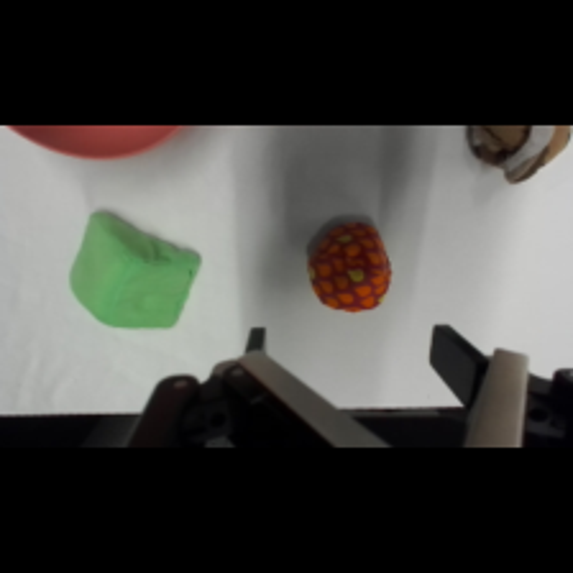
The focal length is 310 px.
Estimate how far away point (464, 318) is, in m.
0.305
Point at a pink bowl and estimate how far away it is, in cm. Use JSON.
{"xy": [90, 141], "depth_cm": 21.0}
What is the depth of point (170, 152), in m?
0.250
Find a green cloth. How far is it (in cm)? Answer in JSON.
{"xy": [126, 277], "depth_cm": 24.1}
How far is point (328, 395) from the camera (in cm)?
33.9
